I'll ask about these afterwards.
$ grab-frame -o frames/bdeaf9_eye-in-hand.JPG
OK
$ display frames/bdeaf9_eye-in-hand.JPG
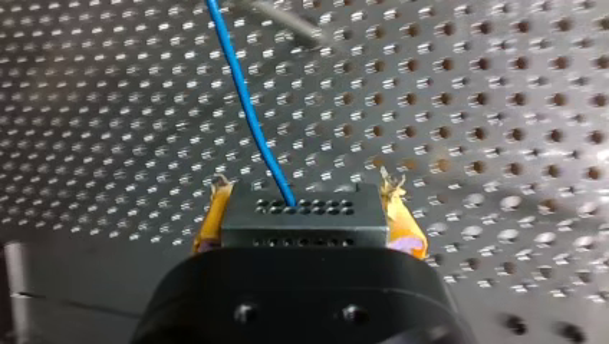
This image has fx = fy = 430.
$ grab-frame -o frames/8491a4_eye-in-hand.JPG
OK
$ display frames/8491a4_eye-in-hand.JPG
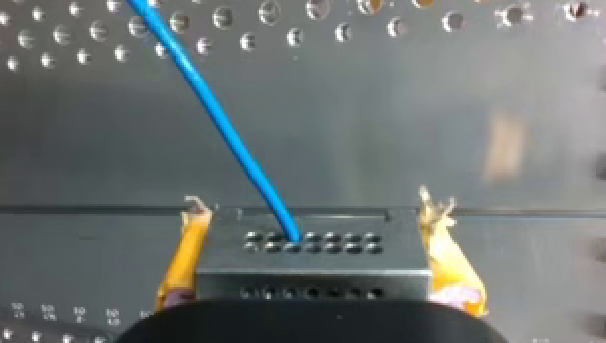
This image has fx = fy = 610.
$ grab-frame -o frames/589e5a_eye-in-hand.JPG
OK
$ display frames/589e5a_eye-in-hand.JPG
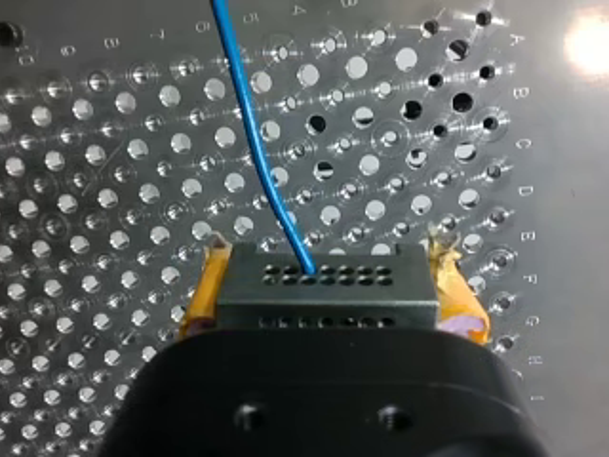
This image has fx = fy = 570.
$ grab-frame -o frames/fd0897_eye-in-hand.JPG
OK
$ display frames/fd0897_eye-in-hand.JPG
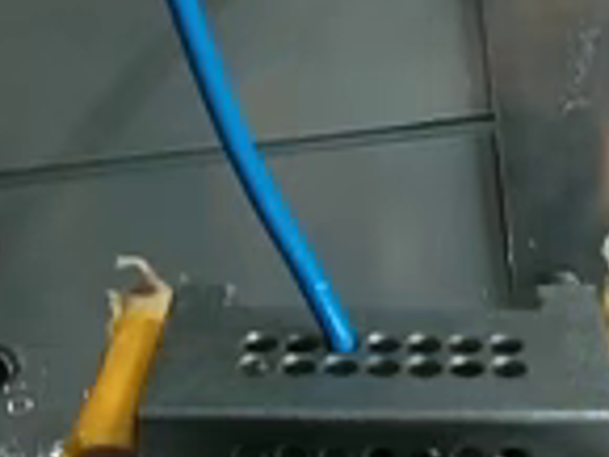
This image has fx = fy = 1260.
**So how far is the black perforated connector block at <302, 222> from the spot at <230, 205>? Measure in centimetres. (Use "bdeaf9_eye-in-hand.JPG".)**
Roughly 2.1 centimetres.

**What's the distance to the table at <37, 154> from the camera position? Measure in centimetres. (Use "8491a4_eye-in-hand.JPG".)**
About 29.8 centimetres.

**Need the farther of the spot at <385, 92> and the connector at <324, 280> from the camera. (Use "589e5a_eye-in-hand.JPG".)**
The spot at <385, 92> is deeper.

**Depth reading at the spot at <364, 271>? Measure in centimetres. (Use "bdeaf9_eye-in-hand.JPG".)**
Somewhere near 8.3 centimetres.

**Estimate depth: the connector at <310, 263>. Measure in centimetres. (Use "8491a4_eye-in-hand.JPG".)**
The connector at <310, 263> sits about 10.8 centimetres away.

